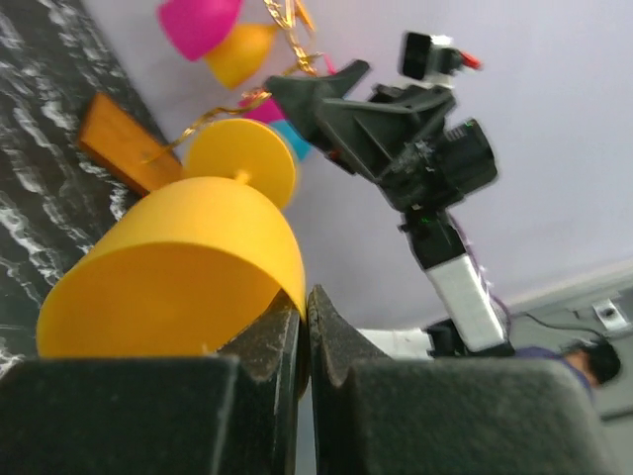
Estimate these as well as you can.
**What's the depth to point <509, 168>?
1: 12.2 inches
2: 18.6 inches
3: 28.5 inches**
3: 28.5 inches

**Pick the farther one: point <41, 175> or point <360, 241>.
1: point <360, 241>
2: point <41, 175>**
1: point <360, 241>

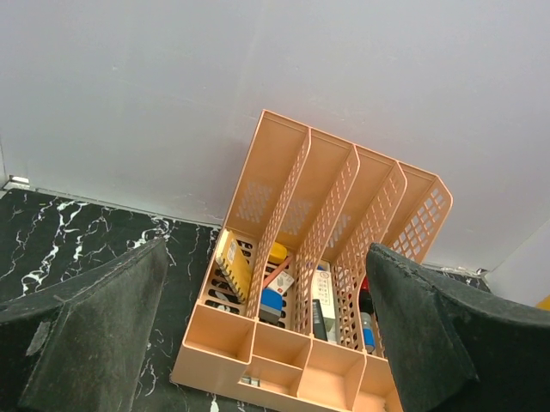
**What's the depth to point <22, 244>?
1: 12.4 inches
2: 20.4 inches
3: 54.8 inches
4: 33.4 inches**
2: 20.4 inches

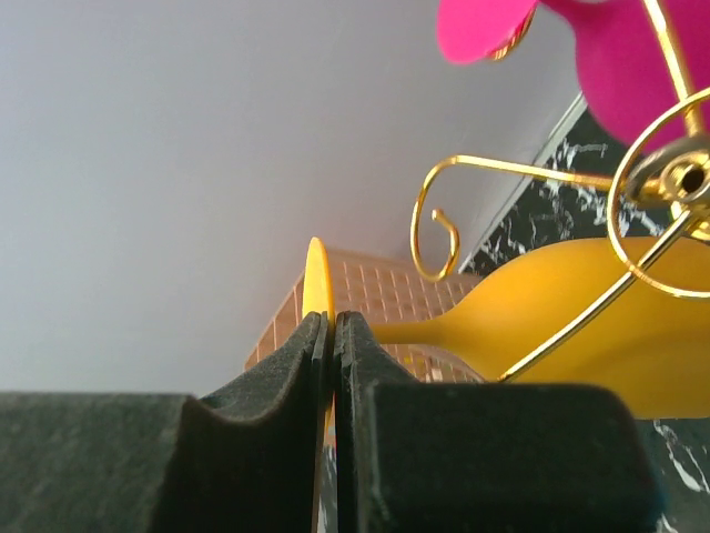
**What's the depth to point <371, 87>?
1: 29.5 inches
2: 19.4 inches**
2: 19.4 inches

